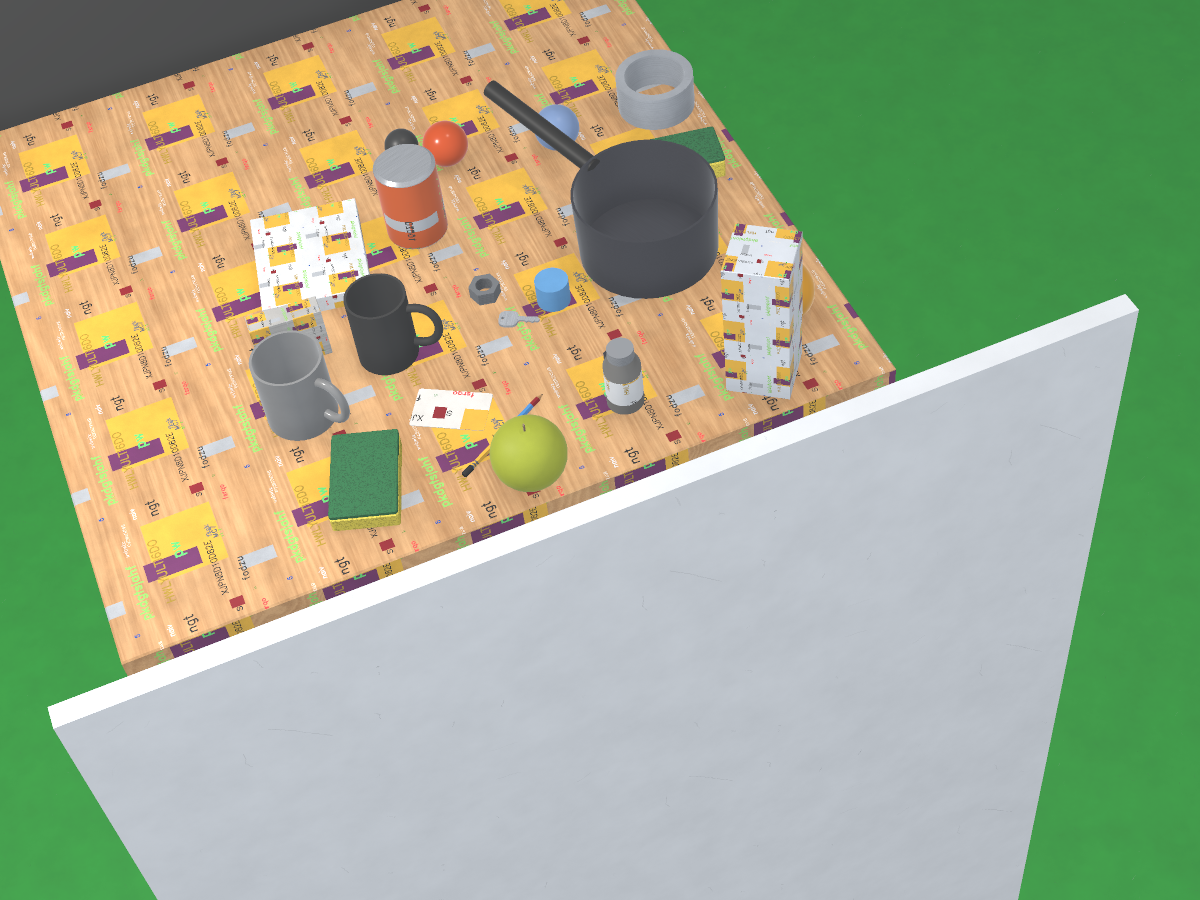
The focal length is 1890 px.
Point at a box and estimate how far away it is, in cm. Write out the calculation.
Pixel: (309, 254)
Endpoints: (257, 269), (364, 249)
Size in pixels = sqrt((364 - 257)^2 + (269 - 249)^2) = 109 px
Physical size ≈ 12.9 cm
Distance from the camera = focal length * physical size / size in pixels = 1890 * 12.9 / 109 = 223.7 cm
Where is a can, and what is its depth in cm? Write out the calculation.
Pixel: (410, 196)
Endpoints: (399, 145), (423, 247)
Size in pixels = sqrt((423 - 399)^2 + (247 - 145)^2) = 105 px
Physical size ≈ 12.5 cm
Distance from the camera = focal length * physical size / size in pixels = 1890 * 12.5 / 105 = 225.0 cm
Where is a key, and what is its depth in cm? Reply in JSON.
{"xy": [514, 319], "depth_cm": 218.8}
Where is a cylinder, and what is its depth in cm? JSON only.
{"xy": [552, 289], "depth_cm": 217.3}
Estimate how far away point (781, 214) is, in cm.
226.4
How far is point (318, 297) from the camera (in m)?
2.209
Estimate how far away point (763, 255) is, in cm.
195.8
